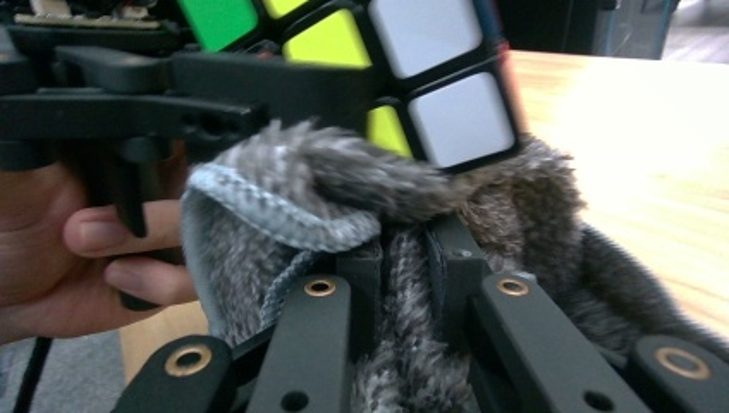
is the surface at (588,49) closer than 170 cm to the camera yes
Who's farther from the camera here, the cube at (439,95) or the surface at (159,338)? the surface at (159,338)
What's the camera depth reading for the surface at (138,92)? 7.3 cm
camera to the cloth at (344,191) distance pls 7.8 cm
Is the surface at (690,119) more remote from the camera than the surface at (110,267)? yes
